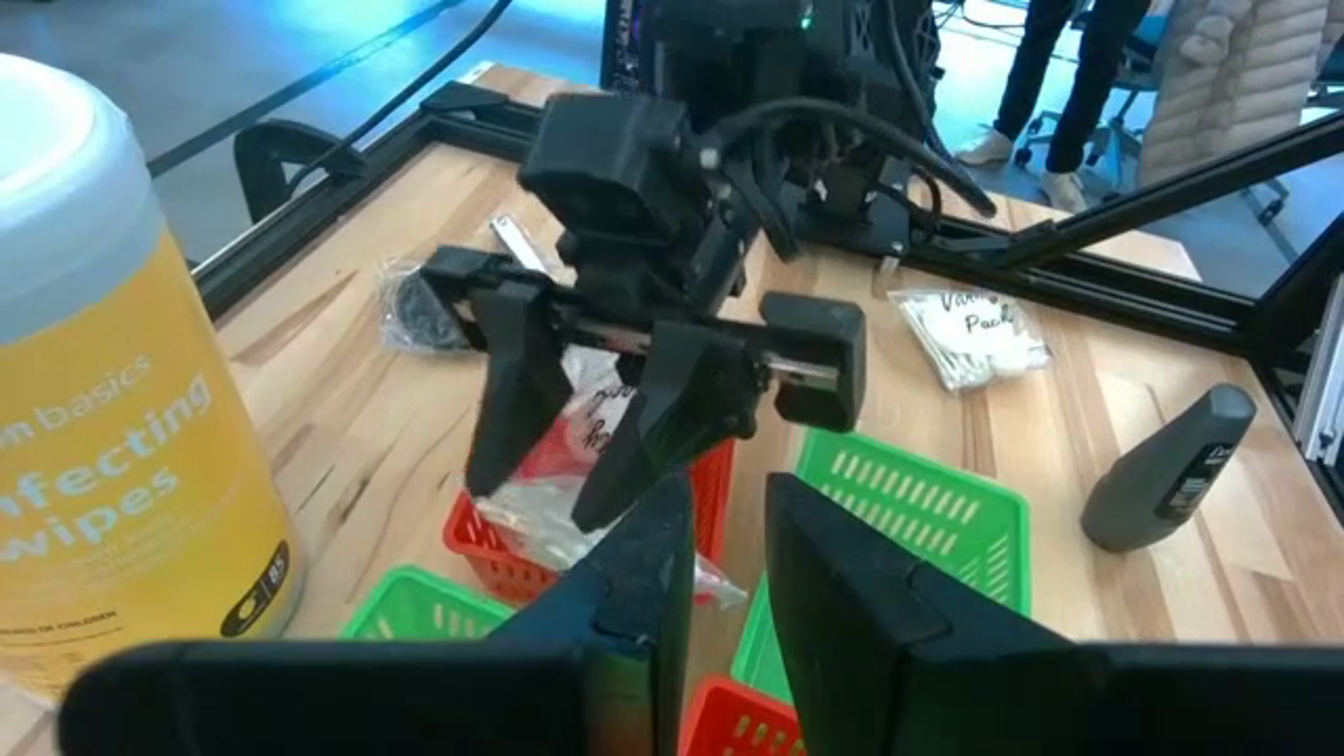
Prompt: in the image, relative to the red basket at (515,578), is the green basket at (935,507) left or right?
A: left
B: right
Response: B

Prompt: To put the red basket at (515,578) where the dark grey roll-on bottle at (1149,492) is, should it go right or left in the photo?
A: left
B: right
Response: B

